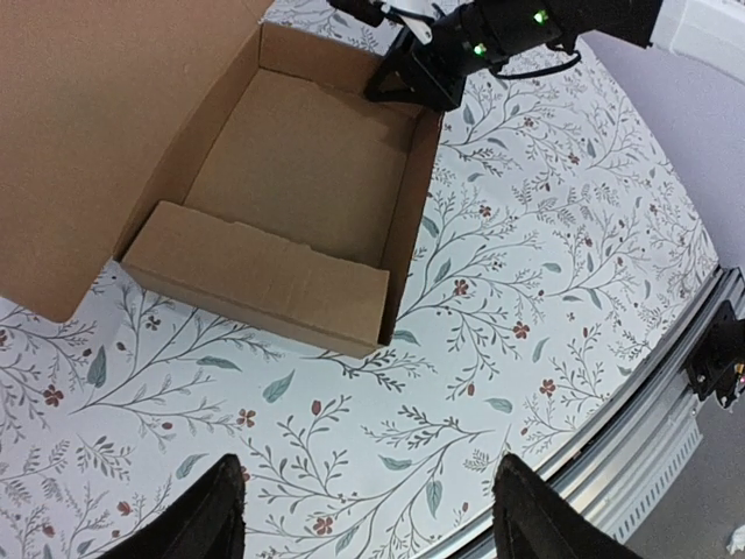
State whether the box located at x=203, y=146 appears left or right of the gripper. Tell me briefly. Going by the photo, left.
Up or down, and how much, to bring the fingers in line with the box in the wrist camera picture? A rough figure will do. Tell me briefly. Should be 6 cm up.
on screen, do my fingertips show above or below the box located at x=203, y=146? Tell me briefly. In the photo, the fingertips are below the box located at x=203, y=146.
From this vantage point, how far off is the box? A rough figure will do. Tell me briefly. About 31 cm from the camera.
